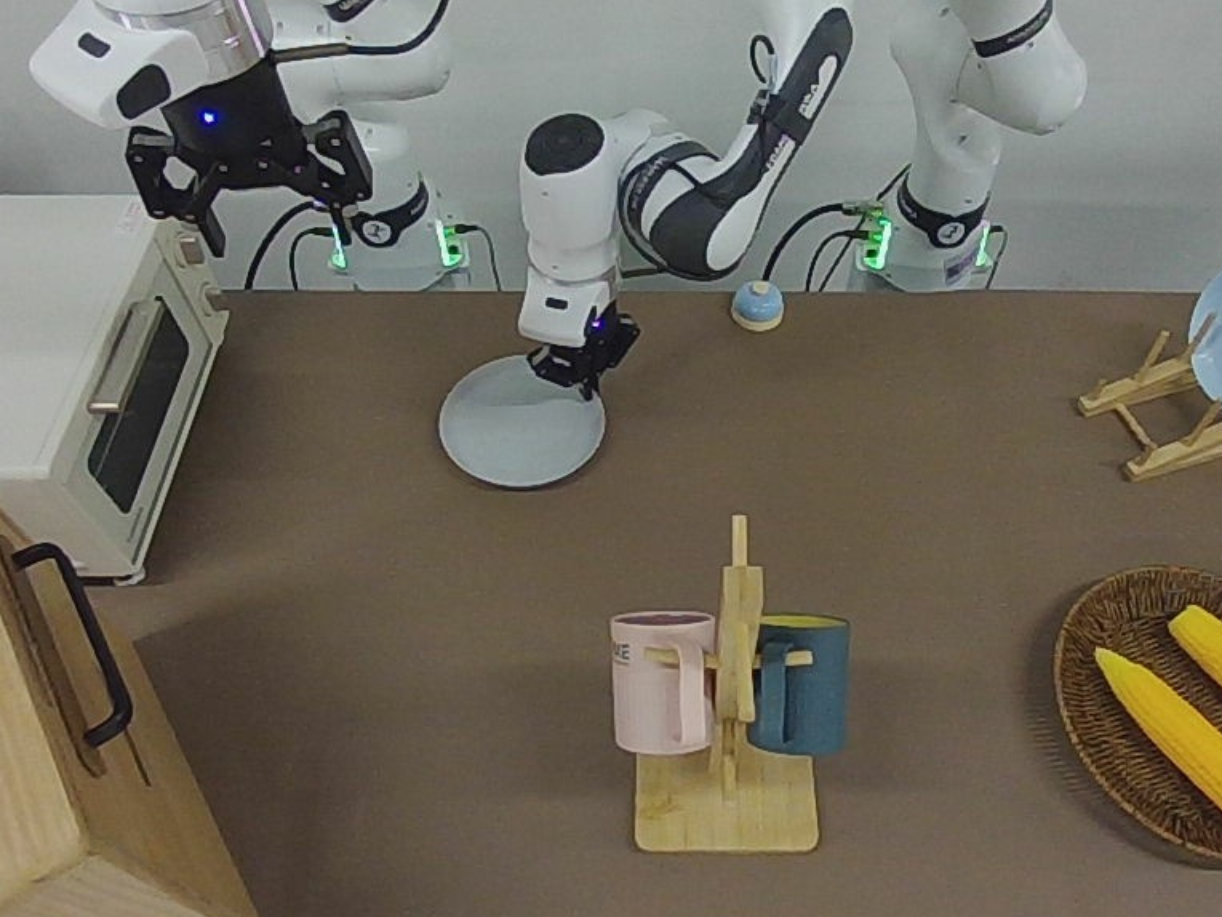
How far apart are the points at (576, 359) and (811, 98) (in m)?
0.363
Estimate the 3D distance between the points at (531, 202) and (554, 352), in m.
0.210
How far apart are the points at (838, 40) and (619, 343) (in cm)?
39.3
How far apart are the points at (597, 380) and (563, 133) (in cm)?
33.5
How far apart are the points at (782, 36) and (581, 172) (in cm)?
20.7
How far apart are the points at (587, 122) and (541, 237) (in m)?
0.109
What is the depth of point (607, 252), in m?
0.921
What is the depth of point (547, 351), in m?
1.043
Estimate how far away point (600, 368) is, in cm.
109.6
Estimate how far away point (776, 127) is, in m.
0.841
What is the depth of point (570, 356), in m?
1.054
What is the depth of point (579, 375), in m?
1.088
